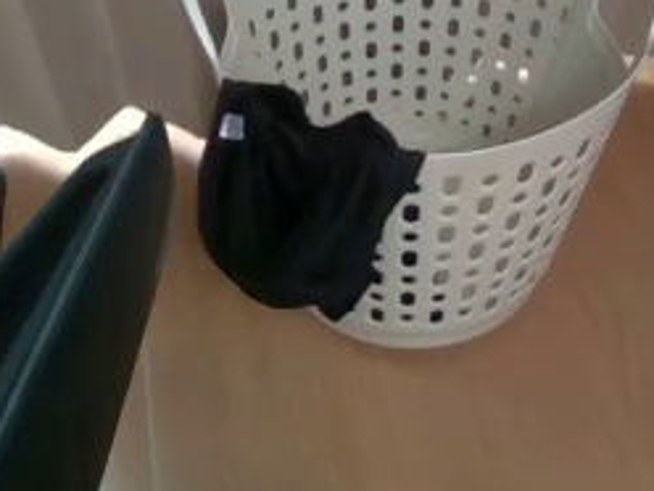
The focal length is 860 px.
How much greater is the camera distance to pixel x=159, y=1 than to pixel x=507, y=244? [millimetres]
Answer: 203 mm
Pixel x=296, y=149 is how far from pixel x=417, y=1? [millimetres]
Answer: 381 mm
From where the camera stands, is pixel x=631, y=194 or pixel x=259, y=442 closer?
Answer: pixel x=259, y=442
